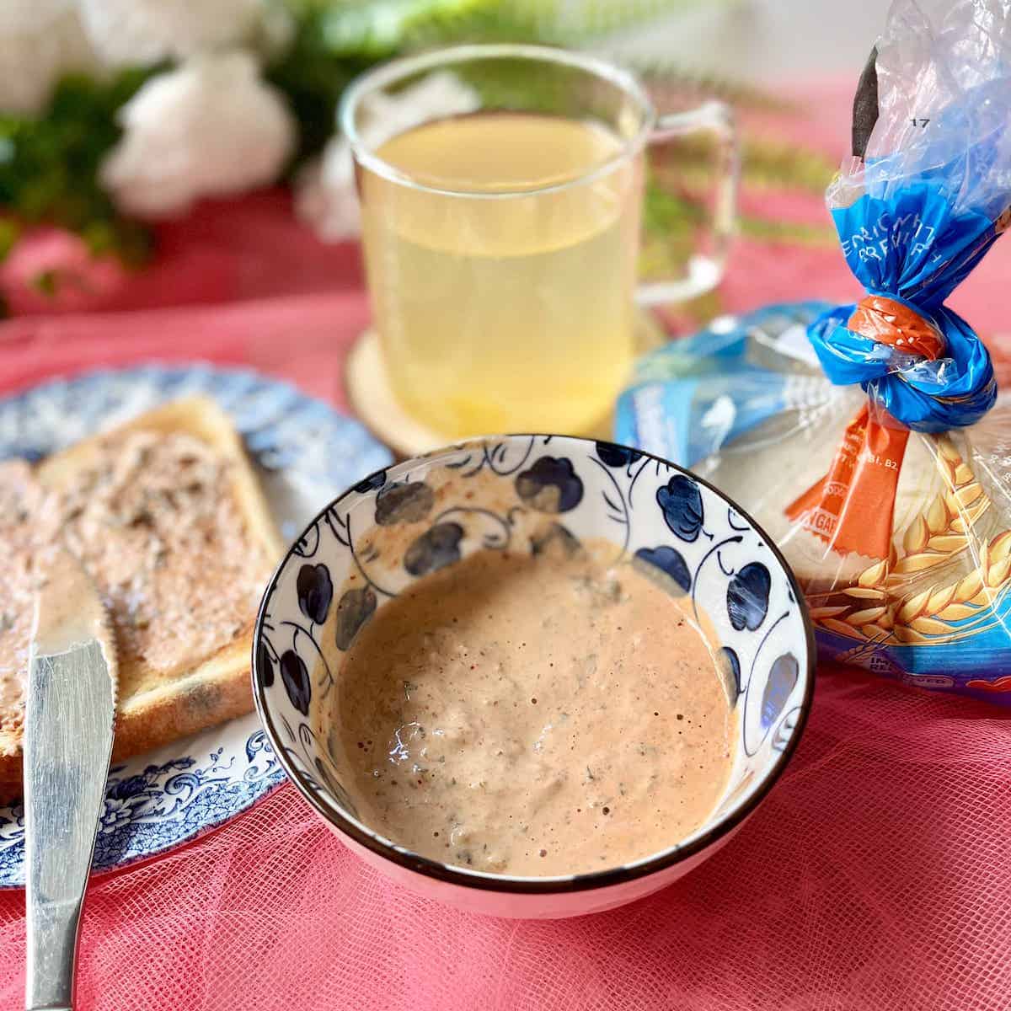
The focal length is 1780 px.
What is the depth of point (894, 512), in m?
0.40
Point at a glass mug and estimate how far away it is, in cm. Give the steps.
Location: (516, 232)
Edges: (504, 430), (527, 47)
Size in the image = sqrt((527 - 504)^2 + (430 - 47)^2) = 384 px
True size ≈ 10.1 cm
Depth = focal length * true size / size in the image = 1780 * 10.1 / 384 = 46.8 cm
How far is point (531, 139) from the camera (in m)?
0.48
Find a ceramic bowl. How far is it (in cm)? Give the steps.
Location: (500, 516)
Edges: (257, 626), (810, 630)
Size in the image = sqrt((810 - 257)^2 + (630 - 626)^2) = 553 px
True size ≈ 12.1 cm
Depth = focal length * true size / size in the image = 1780 * 12.1 / 553 = 38.9 cm
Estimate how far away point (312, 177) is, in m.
0.59
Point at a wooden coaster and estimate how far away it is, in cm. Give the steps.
Location: (414, 430)
Edges: (350, 406), (663, 339)
Size in the image = sqrt((663 - 350)^2 + (406 - 339)^2) = 320 px
True size ≈ 9.1 cm
Depth = focal length * true size / size in the image = 1780 * 9.1 / 320 = 50.6 cm
